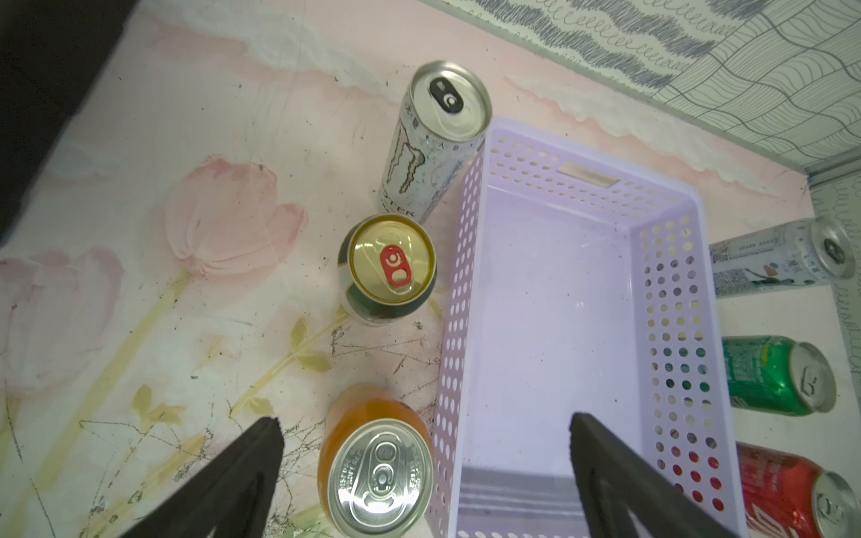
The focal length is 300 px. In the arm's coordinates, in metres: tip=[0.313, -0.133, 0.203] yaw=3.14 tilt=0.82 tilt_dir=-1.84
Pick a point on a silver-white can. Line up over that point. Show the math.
Silver-white can: pixel (446, 113)
Going straight down, the gripper lands at: (385, 402)
Error right in the picture ≈ 0.026 m
Error up in the picture ≈ 0.156 m
Picture right, in the arm's axes = (cos(yaw), sin(yaw)) = (cos(3.14), sin(3.14)) = (-1.000, 0.002)
Picture up, in the arm's axes = (-sin(yaw), cos(yaw)) = (-0.002, -1.000)
Move = error right × picture right + error up × picture up = 0.026 × (-1.000, 0.002) + 0.156 × (-0.002, -1.000) = (-0.026, -0.156) m
Goal = tip + move = (0.313, -0.133) + (-0.026, -0.156) = (0.287, -0.289) m
Length of the move = √((-0.026)² + (-0.156)²) = 0.158 m
Lined up already (within 0.02 m)? 0.158 ≥ 0.02, so no
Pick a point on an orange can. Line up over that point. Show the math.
Orange can: pixel (375, 469)
Going straight down, the gripper lands at: (385, 402)
Error right in the picture ≈ -0.005 m
Error up in the picture ≈ -0.029 m
Picture right, in the arm's axes = (cos(yaw), sin(yaw)) = (cos(3.14), sin(3.14)) = (-1.000, 0.002)
Picture up, in the arm's axes = (-sin(yaw), cos(yaw)) = (-0.002, -1.000)
Move = error right × picture right + error up × picture up = -0.005 × (-1.000, 0.002) + (-0.029) × (-0.002, -1.000) = (0.005, 0.029) m
Goal = tip + move = (0.313, -0.133) + (0.005, 0.029) = (0.318, -0.104) m
Length of the move = √(0.005² + 0.029²) = 0.029 m
Lined up already (within 0.02 m)? 0.029 ≥ 0.02, so no
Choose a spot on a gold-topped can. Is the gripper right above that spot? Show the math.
Gold-topped can: pixel (387, 256)
Going straight down, the gripper lands at: (385, 402)
Error right in the picture ≈ -0.003 m
Error up in the picture ≈ 0.078 m
Picture right, in the arm's axes = (cos(yaw), sin(yaw)) = (cos(3.14), sin(3.14)) = (-1.000, 0.002)
Picture up, in the arm's axes = (-sin(yaw), cos(yaw)) = (-0.002, -1.000)
Move = error right × picture right + error up × picture up = -0.003 × (-1.000, 0.002) + 0.078 × (-0.002, -1.000) = (0.003, -0.078) m
Goal = tip + move = (0.313, -0.133) + (0.003, -0.078) = (0.316, -0.211) m
Length of the move = √(0.003² + (-0.078)²) = 0.078 m
Lined up (within 0.02 m)? 0.078 ≥ 0.02, so no
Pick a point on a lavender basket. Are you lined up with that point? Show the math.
Lavender basket: pixel (581, 316)
Going straight down, the gripper lands at: (385, 402)
Error right in the picture ≈ 0.237 m
Error up in the picture ≈ 0.067 m
Picture right, in the arm's axes = (cos(yaw), sin(yaw)) = (cos(3.14), sin(3.14)) = (-1.000, 0.002)
Picture up, in the arm's axes = (-sin(yaw), cos(yaw)) = (-0.002, -1.000)
Move = error right × picture right + error up × picture up = 0.237 × (-1.000, 0.002) + 0.067 × (-0.002, -1.000) = (-0.237, -0.067) m
Goal = tip + move = (0.313, -0.133) + (-0.237, -0.067) = (0.076, -0.200) m
Length of the move = √((-0.237)² + (-0.067)²) = 0.246 m
Lined up (within 0.02 m)? 0.246 ≥ 0.02, so no
